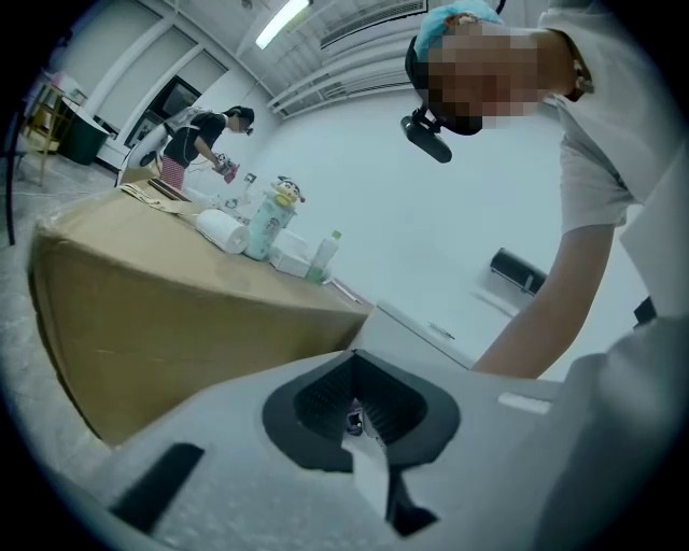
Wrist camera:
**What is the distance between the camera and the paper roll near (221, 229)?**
about 272mm

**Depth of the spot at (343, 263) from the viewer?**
about 858mm

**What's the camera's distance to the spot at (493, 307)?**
about 486mm

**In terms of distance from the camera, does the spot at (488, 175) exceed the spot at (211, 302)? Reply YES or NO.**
YES

